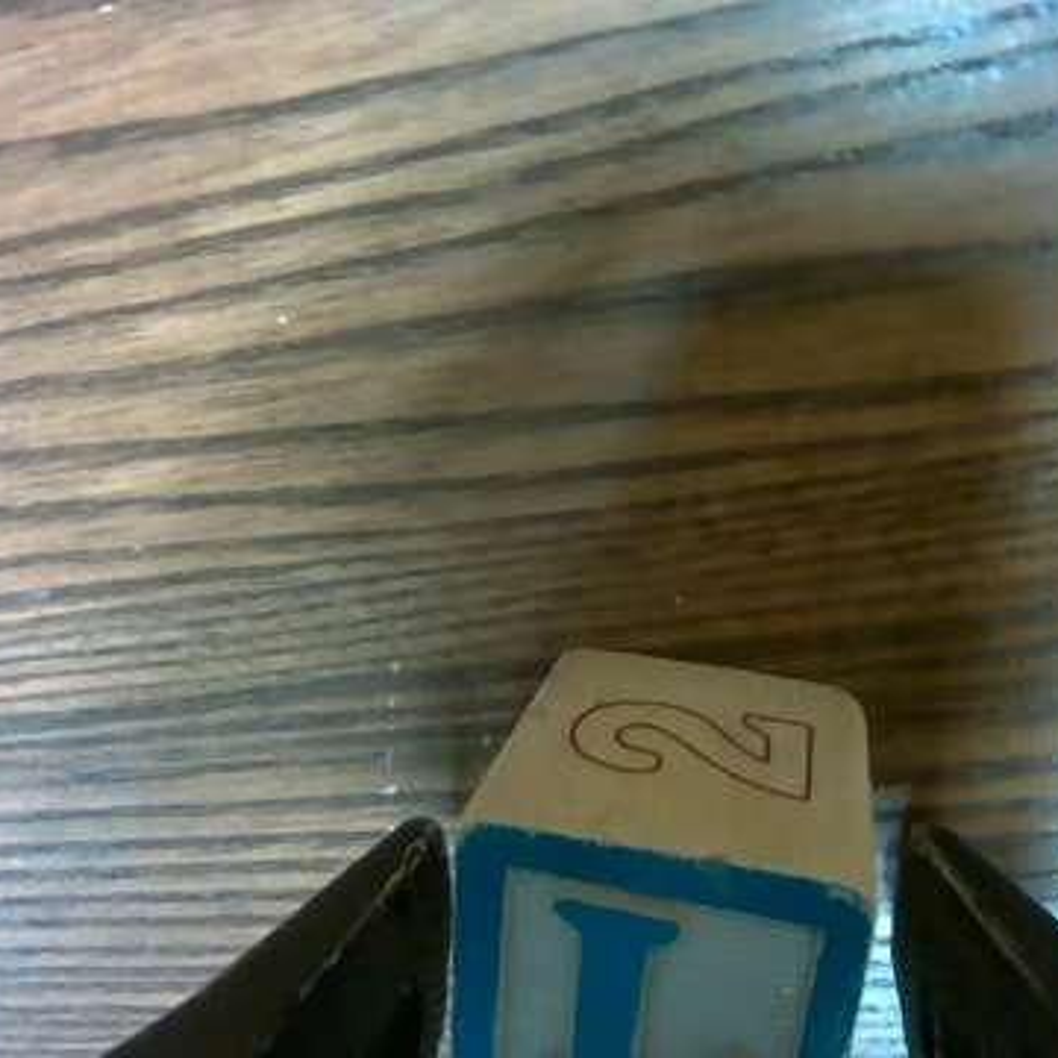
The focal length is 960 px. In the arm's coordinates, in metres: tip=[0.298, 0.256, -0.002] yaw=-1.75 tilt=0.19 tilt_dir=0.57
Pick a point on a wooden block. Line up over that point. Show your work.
Wooden block: at (671, 771)
Spot straight below the gripper: (665, 874)
Gap right in the image ≈ 0.003 m
Gap up in the image ≈ 0.019 m
Image right, in the arm's axes = (cos(yaw), sin(yaw)) = (cos(-1.75), sin(-1.75)) = (-0.178, -0.984)
Image up, in the arm's axes = (-sin(yaw), cos(yaw)) = (0.984, -0.178)
Move = gap right × image right + gap up × image up = 0.003 × (-0.178, -0.984) + 0.019 × (0.984, -0.178) = (0.018, -0.006) m
Target = tip + move = (0.298, 0.256) + (0.018, -0.006) = (0.316, 0.250) m
Length of the move = √(0.018² + (-0.006)²) = 0.019 m
Lined up to begin with (within 0.02 m)? 0.019 < 0.02, so yes
